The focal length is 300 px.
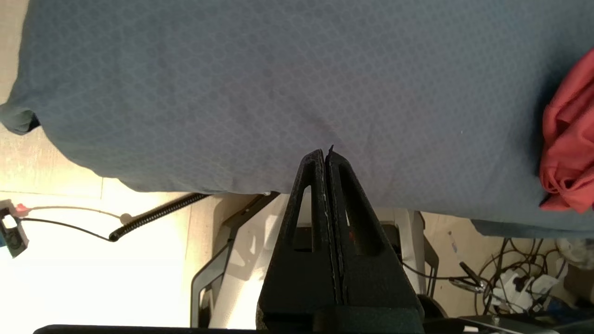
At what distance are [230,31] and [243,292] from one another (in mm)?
496

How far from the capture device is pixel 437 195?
0.293 m

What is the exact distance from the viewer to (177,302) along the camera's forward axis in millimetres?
809

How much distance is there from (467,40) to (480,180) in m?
0.134

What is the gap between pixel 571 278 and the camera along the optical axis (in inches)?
47.60

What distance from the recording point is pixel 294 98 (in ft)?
0.683

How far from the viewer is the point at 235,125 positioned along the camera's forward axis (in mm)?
205

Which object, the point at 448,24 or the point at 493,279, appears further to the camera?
the point at 493,279

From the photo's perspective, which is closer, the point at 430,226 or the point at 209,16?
the point at 209,16

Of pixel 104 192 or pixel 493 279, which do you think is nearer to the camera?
pixel 104 192

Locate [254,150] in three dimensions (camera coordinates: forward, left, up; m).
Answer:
(0.220, 0.031, 0.016)

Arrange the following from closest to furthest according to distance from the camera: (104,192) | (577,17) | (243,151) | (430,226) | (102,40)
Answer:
(102,40) < (243,151) < (577,17) < (104,192) < (430,226)

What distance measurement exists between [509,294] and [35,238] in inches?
58.55

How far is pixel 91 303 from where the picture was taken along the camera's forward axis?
2.390ft

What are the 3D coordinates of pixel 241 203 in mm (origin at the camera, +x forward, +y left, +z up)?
(795, 147, -80)

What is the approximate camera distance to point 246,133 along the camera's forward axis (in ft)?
0.689

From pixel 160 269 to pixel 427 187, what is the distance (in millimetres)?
713

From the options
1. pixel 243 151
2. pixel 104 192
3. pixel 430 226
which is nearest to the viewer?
pixel 243 151

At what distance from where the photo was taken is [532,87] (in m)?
0.278

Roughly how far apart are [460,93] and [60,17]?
0.932 feet

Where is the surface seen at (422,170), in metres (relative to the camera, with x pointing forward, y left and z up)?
(0.272, -0.113, 0.003)

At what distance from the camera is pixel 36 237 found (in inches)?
25.87

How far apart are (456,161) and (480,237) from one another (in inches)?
38.37
